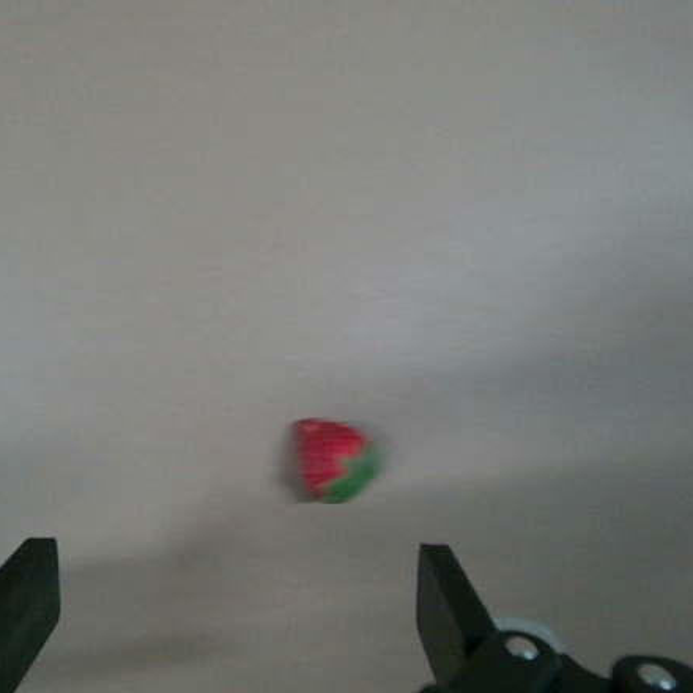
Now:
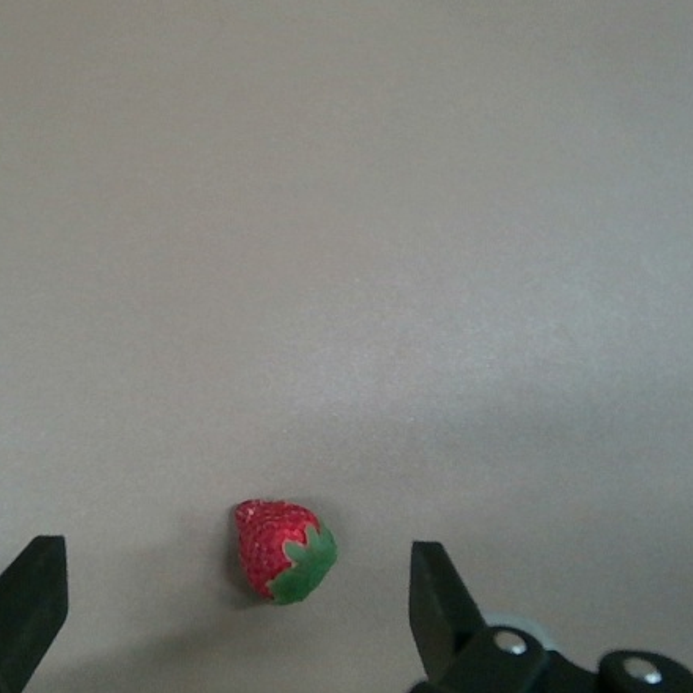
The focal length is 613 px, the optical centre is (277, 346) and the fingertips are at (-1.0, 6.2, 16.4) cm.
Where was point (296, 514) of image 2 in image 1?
[346, 434]
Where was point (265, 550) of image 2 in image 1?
[318, 459]
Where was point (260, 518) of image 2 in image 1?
[315, 435]
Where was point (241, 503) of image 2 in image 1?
[299, 419]
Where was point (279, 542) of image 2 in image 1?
[331, 455]
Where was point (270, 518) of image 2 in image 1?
[323, 435]
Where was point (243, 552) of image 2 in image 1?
[299, 457]
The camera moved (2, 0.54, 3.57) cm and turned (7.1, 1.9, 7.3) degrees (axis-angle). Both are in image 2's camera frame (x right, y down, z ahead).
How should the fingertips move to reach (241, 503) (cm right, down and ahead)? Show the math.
Same point in image 1: (299, 419)
Lens distortion: small
Corrected for the turn = (299, 419) rotated by (-7.1, -1.9, -7.3) degrees = (293, 495)
Disparity in x = 293 - 241 = 52 px
Pixels from centre = 293 - 277 = 16 px
Depth = (focal length · move right - pixels from centre · move ahead) / disparity = (613 · 2 - 16 · 3.57) / 52 = (1226 - 57.12) / 52 = 1168.88 / 52 = 22.5 cm
Right of the camera = (x - centre x) · depth / focal length = (241 - 277) · 22.5 / 613 = -1.3 cm
Down from the camera = (y - centre y) · depth / focal length = (503 - 346) · 22.5 / 613 = 5.8 cm
Offset = (right, down, depth) - fingertips = (-1.3, 5.8, 22.5) - (-1.0, 6.2, 16.4) = (-0.3, -0.4, 6.1) cm
Between the fingers? no
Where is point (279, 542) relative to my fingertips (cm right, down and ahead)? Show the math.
Same point in image 1: (331, 455)
Lens distortion: small
Corrected for the turn = (331, 455) rotated by (-7.1, -1.9, -7.3) degrees = (331, 528)
Disparity in x = 331 - 279 = 52 px
Pixels from centre = 331 - 277 = 54 px
Depth = (focal length · move right - pixels from centre · move ahead) / disparity = (613 · 2 - 54 · 3.57) / 52 = (1226 - 192.78) / 52 = 1033.22 / 52 = 19.9 cm
Right of the camera = (x - centre x) · depth / focal length = (279 - 277) · 19.9 / 613 = 0.1 cm
Down from the camera = (y - centre y) · depth / focal length = (542 - 346) · 19.9 / 613 = 6.4 cm
Offset = (right, down, depth) - fingertips = (0.1, 6.4, 19.9) - (-1.0, 6.2, 16.4) = (1.1, 0.2, 3.5) cm
Between the fingers? no
